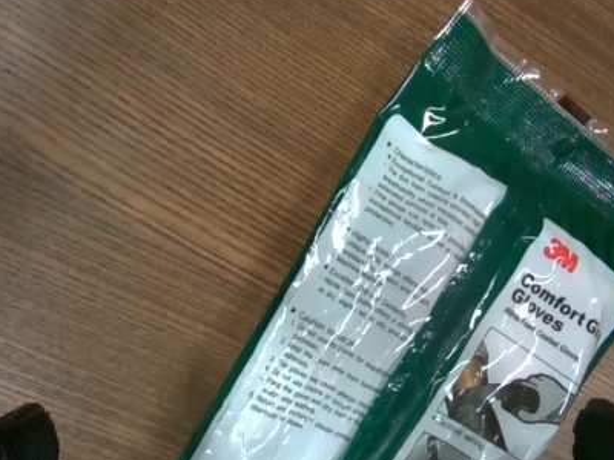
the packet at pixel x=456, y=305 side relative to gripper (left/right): right
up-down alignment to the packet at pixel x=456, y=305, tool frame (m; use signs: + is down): 0.027
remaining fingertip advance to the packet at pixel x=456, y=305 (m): 0.088
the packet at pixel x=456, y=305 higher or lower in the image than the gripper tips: higher
